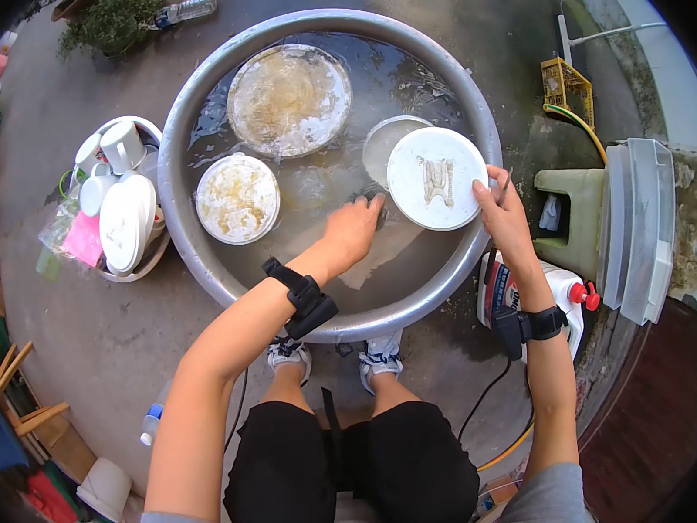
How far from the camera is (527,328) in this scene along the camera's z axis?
0.892 ft

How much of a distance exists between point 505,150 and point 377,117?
0.337m

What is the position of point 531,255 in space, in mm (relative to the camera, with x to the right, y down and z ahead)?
(213, -8, 259)

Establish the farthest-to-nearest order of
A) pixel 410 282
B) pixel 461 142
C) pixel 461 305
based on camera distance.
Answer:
pixel 461 305
pixel 410 282
pixel 461 142

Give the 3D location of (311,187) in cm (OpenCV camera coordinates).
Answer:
(-5.6, -11.5, 40.3)

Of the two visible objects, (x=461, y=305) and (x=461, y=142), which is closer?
(x=461, y=142)

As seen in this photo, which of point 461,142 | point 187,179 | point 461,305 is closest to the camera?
point 461,142

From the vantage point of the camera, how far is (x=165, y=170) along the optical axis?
33.0cm

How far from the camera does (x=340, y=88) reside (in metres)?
0.361

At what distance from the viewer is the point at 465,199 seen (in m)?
0.332

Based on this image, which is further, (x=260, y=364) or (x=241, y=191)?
(x=260, y=364)

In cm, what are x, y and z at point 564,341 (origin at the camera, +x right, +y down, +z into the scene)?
(26.6, 9.4, 23.6)

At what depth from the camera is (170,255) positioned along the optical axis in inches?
19.66

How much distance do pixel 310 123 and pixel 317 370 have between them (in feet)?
1.752

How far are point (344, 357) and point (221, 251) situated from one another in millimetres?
376

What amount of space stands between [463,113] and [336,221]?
292mm

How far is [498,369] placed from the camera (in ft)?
2.158

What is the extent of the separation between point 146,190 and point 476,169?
476 mm

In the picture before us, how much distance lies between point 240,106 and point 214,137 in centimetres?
6.5

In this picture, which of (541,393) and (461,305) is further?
(461,305)

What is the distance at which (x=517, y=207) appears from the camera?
27.3 cm

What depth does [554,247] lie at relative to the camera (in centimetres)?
48.5

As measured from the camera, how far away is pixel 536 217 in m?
0.562
